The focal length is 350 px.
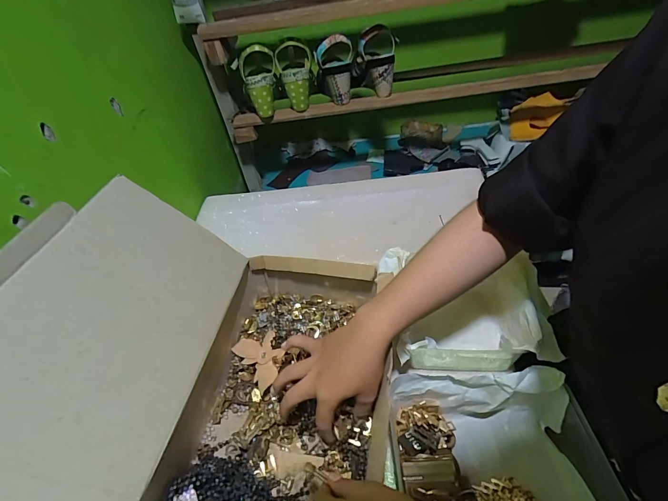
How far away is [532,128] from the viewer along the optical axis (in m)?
0.935

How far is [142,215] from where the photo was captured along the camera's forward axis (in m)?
0.410

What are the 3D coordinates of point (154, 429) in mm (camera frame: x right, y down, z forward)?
(-167, 167, 327)

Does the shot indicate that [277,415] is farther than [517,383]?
Yes

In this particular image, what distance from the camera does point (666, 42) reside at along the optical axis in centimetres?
19.5

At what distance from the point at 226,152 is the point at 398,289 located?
0.806m

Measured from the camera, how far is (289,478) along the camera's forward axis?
38.3 cm

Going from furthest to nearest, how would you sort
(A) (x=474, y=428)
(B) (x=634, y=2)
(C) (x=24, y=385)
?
(B) (x=634, y=2) → (A) (x=474, y=428) → (C) (x=24, y=385)

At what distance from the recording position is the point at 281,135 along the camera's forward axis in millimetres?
1105

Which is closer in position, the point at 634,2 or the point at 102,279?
the point at 102,279

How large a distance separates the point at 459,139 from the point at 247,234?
76.0 centimetres

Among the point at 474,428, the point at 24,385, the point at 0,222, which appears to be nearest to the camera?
the point at 24,385

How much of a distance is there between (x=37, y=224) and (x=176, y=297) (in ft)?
0.474

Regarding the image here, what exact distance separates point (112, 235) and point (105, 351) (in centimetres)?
12.4

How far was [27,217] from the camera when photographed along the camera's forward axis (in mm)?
350

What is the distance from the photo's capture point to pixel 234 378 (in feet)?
1.550

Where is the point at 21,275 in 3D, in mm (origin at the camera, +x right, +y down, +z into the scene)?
(-275, 22, 307)

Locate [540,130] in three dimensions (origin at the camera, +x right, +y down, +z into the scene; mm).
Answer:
(546, -318, 923)

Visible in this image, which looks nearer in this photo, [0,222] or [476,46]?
[0,222]

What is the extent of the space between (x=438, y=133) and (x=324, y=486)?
101.6 centimetres

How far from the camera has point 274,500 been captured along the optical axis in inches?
14.62

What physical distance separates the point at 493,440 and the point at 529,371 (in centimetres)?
10.1

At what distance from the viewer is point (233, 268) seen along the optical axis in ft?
1.524
